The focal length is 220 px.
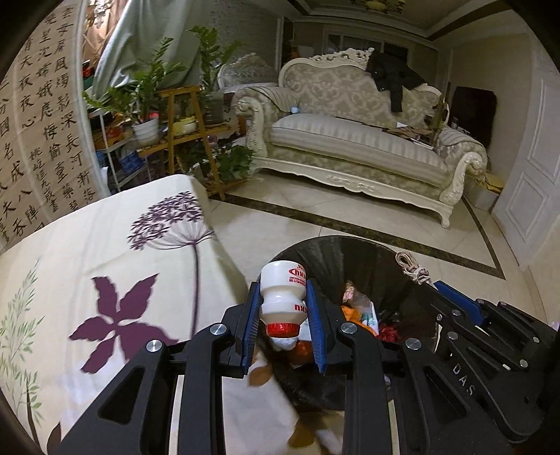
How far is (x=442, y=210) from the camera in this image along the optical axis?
4.128 ft

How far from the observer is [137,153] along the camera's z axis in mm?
1088

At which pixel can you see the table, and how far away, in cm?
(105,245), 21.8 cm

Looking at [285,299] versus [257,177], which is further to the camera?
[257,177]

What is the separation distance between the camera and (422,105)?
1337 millimetres

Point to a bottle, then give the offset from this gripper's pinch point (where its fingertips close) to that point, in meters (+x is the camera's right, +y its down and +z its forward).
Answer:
(284, 301), offset (0.001, -0.001, -0.025)

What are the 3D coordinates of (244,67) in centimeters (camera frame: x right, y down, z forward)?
(-58.1, -254.5, 247.7)

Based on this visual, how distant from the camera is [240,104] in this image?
131.3 cm

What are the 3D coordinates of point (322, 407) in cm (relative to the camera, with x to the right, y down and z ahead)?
(4.0, 17.6, 16.3)

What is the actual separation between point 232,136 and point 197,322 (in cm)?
266.7

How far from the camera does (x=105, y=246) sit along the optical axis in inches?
8.52

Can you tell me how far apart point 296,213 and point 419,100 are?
1544 millimetres

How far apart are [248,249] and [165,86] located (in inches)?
46.38

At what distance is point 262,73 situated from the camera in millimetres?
2898

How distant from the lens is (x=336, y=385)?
0.211 m

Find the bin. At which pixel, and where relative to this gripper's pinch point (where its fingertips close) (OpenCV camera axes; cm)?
[350, 252], offset (11.8, -0.4, 22.9)

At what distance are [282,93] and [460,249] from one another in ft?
5.967

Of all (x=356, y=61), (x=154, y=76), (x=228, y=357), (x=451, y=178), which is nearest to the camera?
(x=228, y=357)

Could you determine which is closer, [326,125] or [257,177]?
[326,125]

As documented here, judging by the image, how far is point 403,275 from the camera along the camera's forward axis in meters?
0.317
